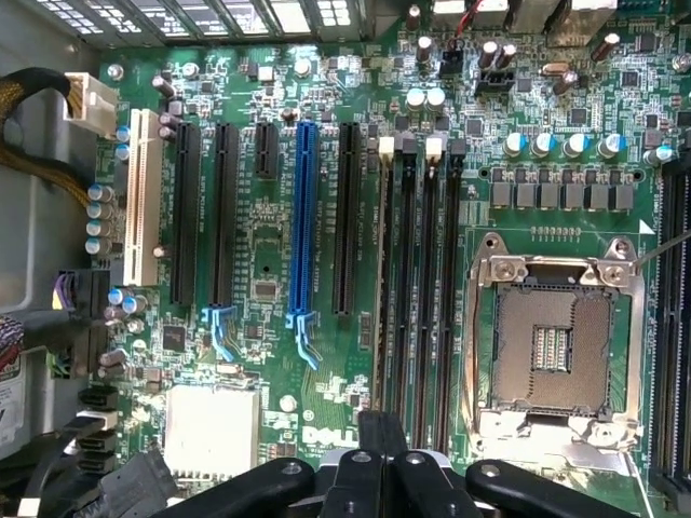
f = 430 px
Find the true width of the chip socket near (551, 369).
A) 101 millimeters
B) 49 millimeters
B)

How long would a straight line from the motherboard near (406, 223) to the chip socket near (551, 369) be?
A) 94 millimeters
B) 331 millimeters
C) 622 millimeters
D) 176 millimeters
A)

